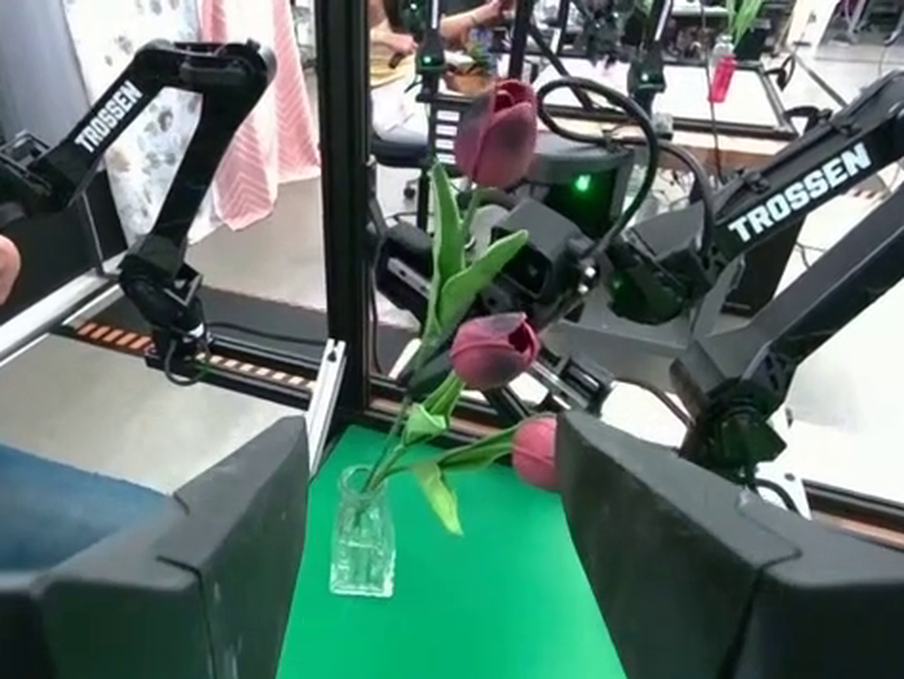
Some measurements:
* **direct distance the bright pink tulip at (x=538, y=431)–the red tulip at (x=499, y=123):** 0.139 metres
* **larger camera distance the bright pink tulip at (x=538, y=431) or the red tulip at (x=499, y=123):** the bright pink tulip
* **the leaf at (x=427, y=477) distance from viewpoint:** 0.370 metres
* **the red tulip at (x=499, y=123) physical width:** 0.031 metres
